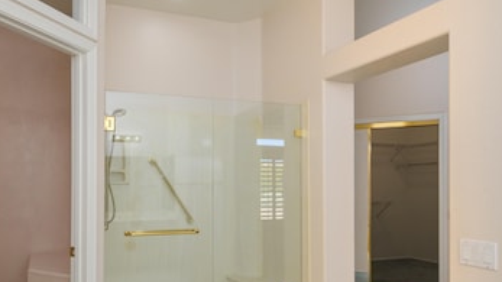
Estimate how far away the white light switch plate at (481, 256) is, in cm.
186.6
